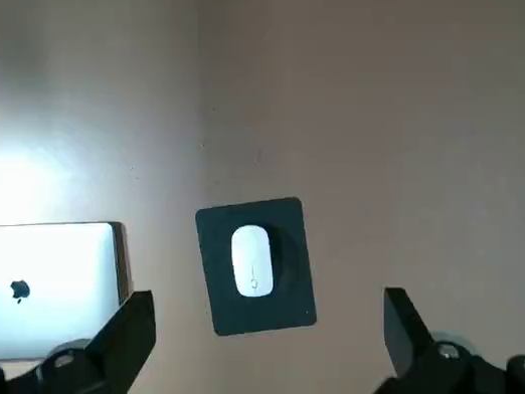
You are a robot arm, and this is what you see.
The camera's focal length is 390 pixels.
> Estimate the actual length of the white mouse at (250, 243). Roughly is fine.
0.11 metres
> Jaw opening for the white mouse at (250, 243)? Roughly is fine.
0.06 metres
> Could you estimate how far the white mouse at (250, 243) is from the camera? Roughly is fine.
0.58 metres
